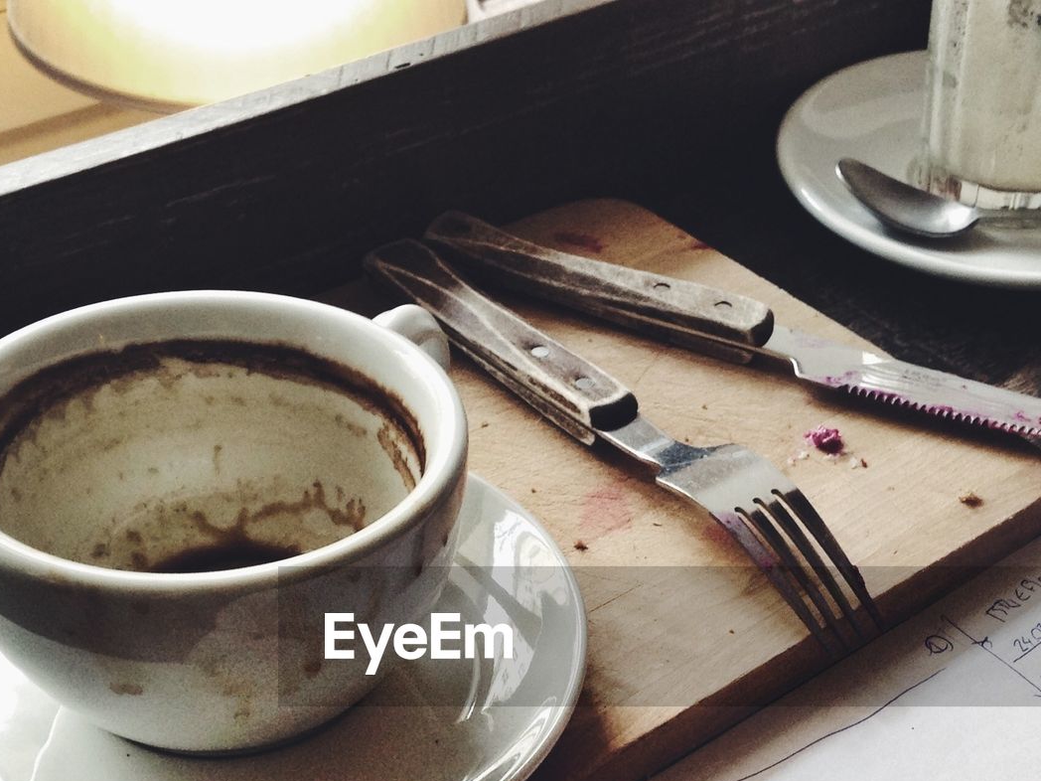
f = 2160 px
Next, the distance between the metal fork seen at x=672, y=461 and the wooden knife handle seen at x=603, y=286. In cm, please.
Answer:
About 7.7 cm.
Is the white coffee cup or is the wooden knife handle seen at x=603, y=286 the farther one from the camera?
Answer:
The wooden knife handle is the farther one.
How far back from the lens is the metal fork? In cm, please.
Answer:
Estimated at 51.4 cm.
